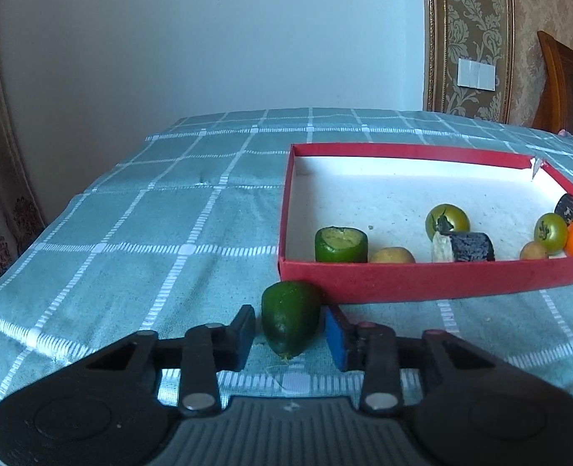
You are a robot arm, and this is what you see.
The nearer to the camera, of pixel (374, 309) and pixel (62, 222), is pixel (374, 309).
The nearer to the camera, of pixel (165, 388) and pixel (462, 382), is pixel (462, 382).
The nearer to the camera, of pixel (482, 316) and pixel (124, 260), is pixel (482, 316).
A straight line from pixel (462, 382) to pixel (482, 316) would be 12 centimeters long.
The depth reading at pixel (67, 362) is 14 centimeters.
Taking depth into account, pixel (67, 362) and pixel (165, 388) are 7 centimeters apart.
